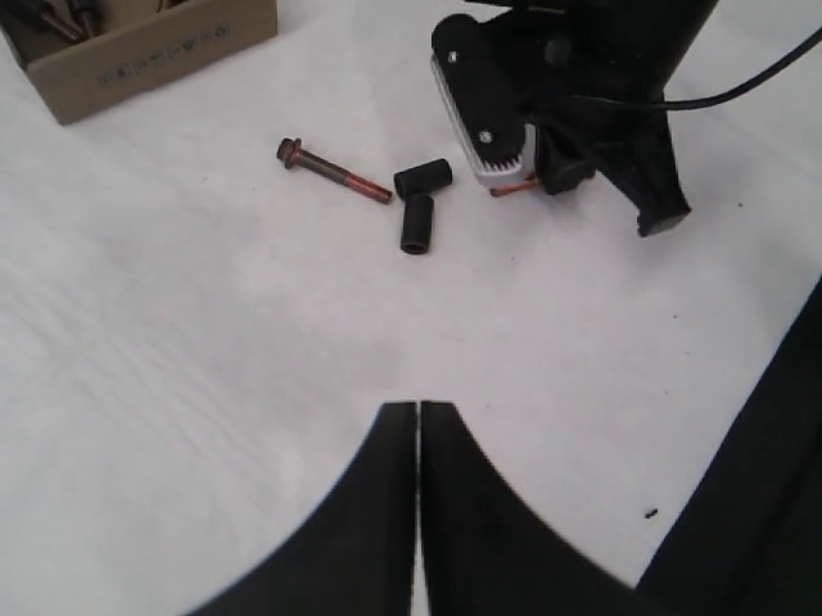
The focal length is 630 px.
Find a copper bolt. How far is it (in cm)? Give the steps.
Pixel: (292, 154)
Edges: (280, 146), (373, 199)
Size in pixels = √((373 - 280)² + (199 - 146)²) = 107 px
True size ≈ 6.3 cm
Distance from the camera = focal length · true size / size in pixels = 630 · 6.3 / 107 = 37.1 cm
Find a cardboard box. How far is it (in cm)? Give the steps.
Pixel: (147, 48)
Edges: (23, 69), (259, 41)
Size in pixels = √((259 - 23)² + (69 - 41)²) = 238 px
True size ≈ 13.8 cm
Distance from the camera = focal length · true size / size in pixels = 630 · 13.8 / 238 = 36.5 cm
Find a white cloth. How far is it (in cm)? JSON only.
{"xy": [215, 313], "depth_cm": 35.3}
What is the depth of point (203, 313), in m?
0.352
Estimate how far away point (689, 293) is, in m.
0.397
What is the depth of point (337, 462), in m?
0.334
